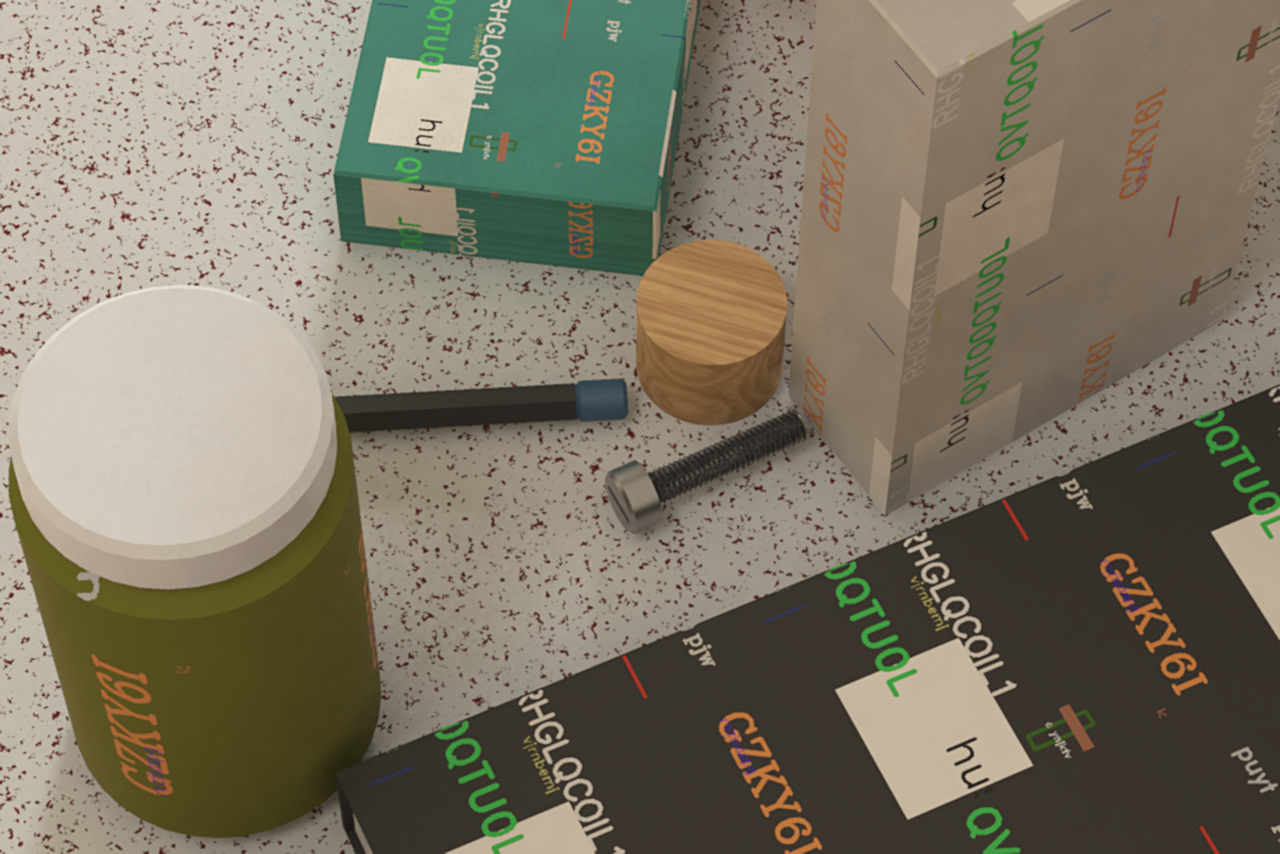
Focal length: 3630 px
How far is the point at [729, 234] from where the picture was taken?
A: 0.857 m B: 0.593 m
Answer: A
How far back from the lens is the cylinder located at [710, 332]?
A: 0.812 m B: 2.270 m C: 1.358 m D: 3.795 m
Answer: A
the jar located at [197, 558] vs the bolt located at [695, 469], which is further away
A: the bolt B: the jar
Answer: A
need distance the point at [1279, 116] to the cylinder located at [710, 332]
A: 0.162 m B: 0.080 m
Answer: A
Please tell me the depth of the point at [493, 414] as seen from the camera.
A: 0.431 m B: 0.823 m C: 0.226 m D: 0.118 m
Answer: B
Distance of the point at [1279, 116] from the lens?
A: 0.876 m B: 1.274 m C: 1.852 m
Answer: A
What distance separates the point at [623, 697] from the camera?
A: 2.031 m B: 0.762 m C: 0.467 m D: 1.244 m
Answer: B
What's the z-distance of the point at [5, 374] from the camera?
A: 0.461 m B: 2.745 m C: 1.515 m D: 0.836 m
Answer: D
